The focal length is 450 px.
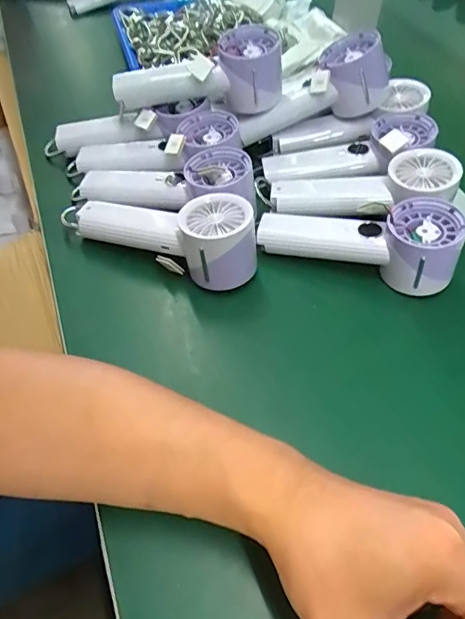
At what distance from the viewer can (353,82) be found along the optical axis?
45.8 centimetres

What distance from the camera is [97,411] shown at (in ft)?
0.895

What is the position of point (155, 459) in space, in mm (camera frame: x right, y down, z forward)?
(-43, 83, 249)

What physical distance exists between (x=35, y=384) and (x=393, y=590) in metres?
0.227

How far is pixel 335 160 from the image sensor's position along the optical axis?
1.548ft

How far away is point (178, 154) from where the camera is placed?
1.446 feet

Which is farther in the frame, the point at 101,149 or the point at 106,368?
the point at 101,149

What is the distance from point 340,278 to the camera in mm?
441

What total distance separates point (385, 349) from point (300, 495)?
28.9 cm

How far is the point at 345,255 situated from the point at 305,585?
27.2 cm

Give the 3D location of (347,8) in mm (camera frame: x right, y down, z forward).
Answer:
(133, -350, 524)

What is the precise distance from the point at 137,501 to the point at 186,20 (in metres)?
0.619

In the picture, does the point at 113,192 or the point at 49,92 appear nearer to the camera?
the point at 113,192

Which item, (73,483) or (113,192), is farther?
(113,192)

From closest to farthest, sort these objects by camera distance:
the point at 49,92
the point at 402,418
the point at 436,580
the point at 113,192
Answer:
the point at 436,580 < the point at 113,192 < the point at 402,418 < the point at 49,92

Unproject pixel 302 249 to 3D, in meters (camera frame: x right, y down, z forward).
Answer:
(0.064, -0.055, 0.411)

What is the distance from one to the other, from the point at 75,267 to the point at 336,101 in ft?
1.075

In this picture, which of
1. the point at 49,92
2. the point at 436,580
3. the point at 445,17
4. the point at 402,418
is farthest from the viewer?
the point at 445,17

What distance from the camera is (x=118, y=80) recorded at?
0.448 metres

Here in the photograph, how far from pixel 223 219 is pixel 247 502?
0.753 feet

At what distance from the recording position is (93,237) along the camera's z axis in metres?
0.439

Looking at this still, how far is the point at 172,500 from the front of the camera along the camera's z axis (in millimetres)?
256

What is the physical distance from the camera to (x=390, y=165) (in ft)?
1.391
